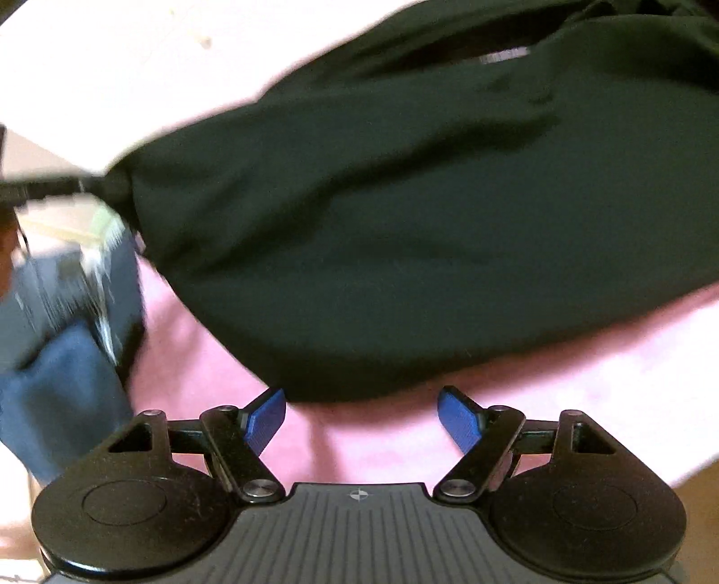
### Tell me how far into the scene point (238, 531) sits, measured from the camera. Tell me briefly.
Relative to the camera, point (238, 531) sits at a depth of 4.4 cm.

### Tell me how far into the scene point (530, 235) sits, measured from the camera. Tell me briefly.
Relative to the camera, point (530, 235) sits at a depth of 13.6 cm.

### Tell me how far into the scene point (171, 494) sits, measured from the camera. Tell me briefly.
Relative to the camera, point (171, 494) sits at a depth of 4.9 cm.

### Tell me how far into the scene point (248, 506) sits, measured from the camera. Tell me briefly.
Relative to the camera, point (248, 506) sits at a depth of 5.2 cm.

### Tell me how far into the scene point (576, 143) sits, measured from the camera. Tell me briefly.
Relative to the camera, point (576, 143) sits at a depth of 13.4 cm.

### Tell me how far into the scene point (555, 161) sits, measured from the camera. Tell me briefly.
Relative to the camera, point (555, 161) sits at a depth of 13.2 cm.

